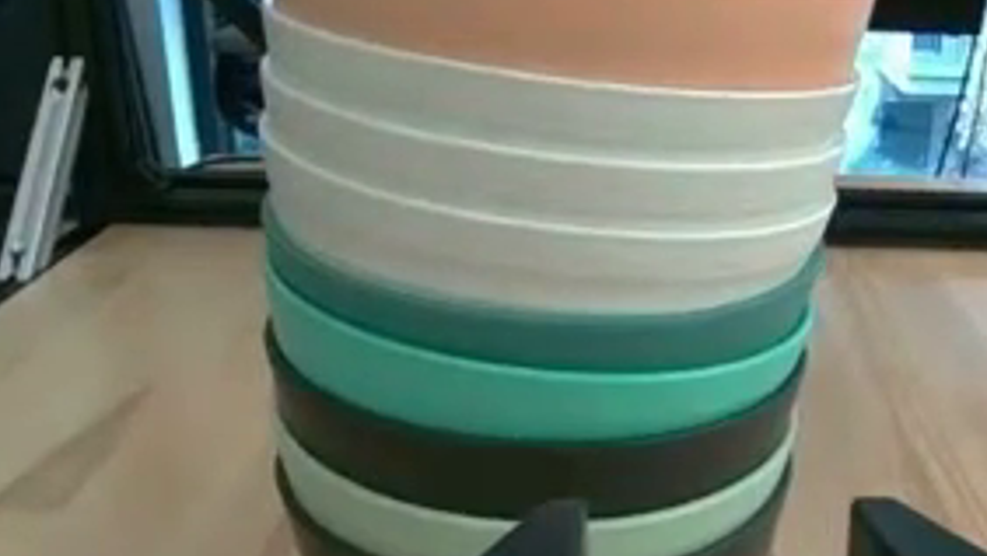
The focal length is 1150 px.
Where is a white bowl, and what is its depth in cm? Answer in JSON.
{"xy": [456, 99], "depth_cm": 22.9}
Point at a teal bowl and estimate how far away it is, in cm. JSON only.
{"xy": [456, 396], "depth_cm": 25.5}
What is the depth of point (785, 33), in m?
0.235
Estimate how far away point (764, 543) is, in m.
0.311
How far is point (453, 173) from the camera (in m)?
0.234
